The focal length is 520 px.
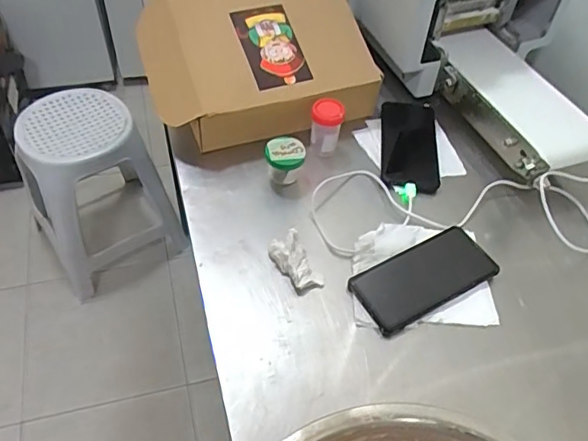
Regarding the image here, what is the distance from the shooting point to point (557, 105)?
26.81 inches

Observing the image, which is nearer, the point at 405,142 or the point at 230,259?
the point at 230,259

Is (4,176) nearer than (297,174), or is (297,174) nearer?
(297,174)

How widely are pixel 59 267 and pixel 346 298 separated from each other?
117.1 centimetres

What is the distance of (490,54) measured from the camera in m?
0.75

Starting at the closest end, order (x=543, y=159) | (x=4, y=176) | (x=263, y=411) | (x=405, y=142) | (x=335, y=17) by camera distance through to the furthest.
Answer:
1. (x=263, y=411)
2. (x=543, y=159)
3. (x=335, y=17)
4. (x=405, y=142)
5. (x=4, y=176)

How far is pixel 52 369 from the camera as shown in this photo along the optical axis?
4.339ft

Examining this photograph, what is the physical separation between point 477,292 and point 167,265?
1055mm

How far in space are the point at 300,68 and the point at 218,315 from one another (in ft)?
1.12

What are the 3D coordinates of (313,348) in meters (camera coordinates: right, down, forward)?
(0.020, 0.133, 0.542)

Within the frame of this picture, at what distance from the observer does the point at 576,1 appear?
2.411ft

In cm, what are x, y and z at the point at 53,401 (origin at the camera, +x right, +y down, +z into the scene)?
(-59.1, 44.6, 126.4)

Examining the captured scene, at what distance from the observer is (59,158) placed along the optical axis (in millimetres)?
1160

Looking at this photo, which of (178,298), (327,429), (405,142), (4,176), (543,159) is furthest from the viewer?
(4,176)

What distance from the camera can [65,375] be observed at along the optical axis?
131.0 centimetres

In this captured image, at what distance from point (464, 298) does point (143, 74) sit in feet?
4.93

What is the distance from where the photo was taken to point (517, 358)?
22.22 inches

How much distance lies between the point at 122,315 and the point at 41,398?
0.28 m

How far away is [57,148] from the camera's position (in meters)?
1.25

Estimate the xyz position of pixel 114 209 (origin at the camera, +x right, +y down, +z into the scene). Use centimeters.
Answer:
(-55.6, -3.5, 160.2)

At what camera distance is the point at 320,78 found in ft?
2.28

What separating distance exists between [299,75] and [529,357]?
1.429 ft

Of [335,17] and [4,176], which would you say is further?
[4,176]
